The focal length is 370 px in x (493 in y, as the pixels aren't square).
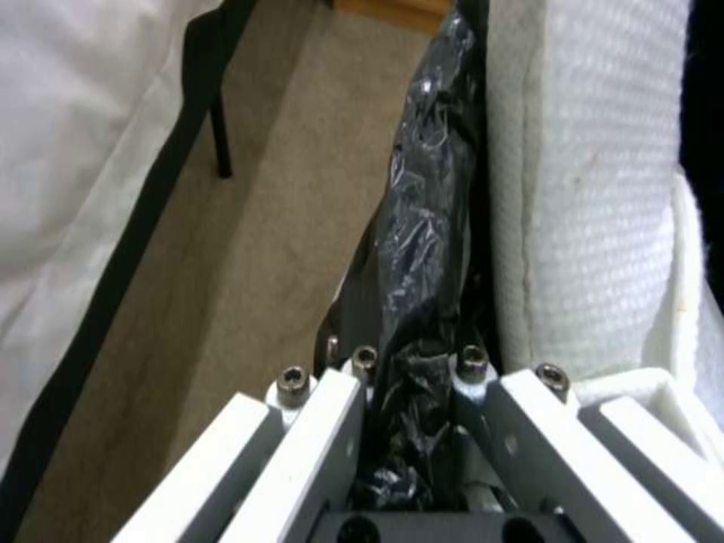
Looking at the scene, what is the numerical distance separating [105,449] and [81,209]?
1.213 feet

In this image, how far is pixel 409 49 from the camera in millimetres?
1061

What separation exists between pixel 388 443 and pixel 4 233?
201 millimetres

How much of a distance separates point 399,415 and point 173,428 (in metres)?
0.517

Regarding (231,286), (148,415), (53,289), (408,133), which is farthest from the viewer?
(231,286)

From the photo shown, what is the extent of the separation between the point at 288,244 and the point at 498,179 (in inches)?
23.87

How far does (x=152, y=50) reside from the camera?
0.877 ft

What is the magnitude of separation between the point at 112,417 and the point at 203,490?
0.557m

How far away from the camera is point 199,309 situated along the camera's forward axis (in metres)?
0.597

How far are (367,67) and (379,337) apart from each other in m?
0.974

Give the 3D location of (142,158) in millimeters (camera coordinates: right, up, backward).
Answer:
(-171, 63, -283)

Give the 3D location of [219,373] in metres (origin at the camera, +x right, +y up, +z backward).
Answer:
(-0.219, -0.122, -0.557)

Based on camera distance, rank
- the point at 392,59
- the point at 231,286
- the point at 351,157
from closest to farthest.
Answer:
the point at 231,286 → the point at 351,157 → the point at 392,59

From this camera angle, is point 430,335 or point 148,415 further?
point 148,415

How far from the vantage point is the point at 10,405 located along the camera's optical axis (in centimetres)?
19.9

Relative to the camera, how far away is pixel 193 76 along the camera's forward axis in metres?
0.432

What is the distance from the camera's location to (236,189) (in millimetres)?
720

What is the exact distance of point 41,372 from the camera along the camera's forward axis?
0.703 ft

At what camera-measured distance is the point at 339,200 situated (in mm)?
758

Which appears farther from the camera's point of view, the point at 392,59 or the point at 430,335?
the point at 392,59

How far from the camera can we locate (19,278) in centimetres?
19.2

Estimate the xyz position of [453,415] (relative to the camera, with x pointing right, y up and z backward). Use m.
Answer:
(0.024, -0.030, -0.099)
